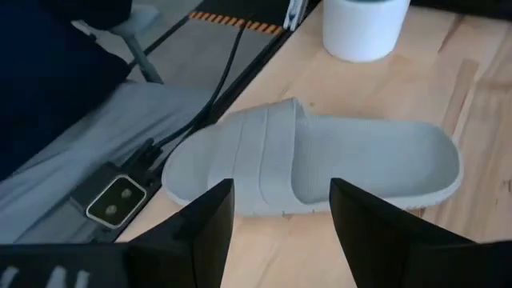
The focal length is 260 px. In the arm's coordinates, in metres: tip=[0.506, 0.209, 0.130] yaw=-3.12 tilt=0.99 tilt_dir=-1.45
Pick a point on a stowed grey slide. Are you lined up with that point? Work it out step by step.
Stowed grey slide: pixel (282, 148)
Where the gripper would land if lowered straight down: (298, 257)
Offset right in the image ≈ -0.005 m
Offset up in the image ≈ 0.064 m
Image right, in the arm's axes = (cos(yaw), sin(yaw)) = (cos(-3.12), sin(-3.12)) = (-1.000, -0.022)
Image up, in the arm's axes = (-sin(yaw), cos(yaw)) = (0.022, -1.000)
Move = offset right × image right + offset up × image up = -0.005 × (-1.000, -0.022) + 0.064 × (0.022, -1.000) = (0.006, -0.064) m
New position = tip + move = (0.506, 0.209) + (0.006, -0.064) = (0.512, 0.145) m
Length of the move = √(0.006² + (-0.064)²) = 0.064 m
Lined up (within 0.02 m)? 0.064 ≥ 0.02, so no
